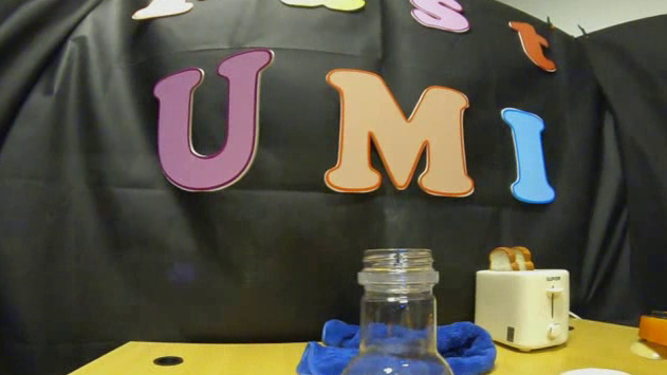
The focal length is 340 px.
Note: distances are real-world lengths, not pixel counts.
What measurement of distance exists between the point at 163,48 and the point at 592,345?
3.739 feet

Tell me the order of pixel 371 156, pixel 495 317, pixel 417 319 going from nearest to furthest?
pixel 417 319 < pixel 495 317 < pixel 371 156

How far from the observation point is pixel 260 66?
0.691m

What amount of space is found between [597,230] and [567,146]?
11.04 inches

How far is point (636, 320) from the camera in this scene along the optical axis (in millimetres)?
553

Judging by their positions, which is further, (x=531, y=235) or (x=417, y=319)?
(x=531, y=235)

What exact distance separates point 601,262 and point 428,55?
754 millimetres

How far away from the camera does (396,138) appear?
27.45 inches

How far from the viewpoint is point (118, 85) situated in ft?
2.095

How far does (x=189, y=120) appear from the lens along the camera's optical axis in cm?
63.7

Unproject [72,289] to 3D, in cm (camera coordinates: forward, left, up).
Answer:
(50.4, 53.1, -18.3)

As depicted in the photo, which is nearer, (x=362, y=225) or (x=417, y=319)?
(x=417, y=319)

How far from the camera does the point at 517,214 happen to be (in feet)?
2.391

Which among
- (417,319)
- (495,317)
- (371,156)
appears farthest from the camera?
(371,156)

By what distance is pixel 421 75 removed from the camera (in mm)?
771

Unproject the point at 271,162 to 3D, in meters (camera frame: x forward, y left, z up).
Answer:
(0.637, 0.117, 0.058)

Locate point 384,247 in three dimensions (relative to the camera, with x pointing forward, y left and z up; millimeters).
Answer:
(641, -98, -131)

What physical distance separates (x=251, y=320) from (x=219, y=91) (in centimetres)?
53.0

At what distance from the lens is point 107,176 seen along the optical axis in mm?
585

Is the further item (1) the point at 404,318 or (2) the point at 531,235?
(2) the point at 531,235

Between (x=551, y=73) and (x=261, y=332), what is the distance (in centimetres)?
114.8

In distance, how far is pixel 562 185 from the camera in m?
0.757

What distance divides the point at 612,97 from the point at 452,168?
0.630 metres
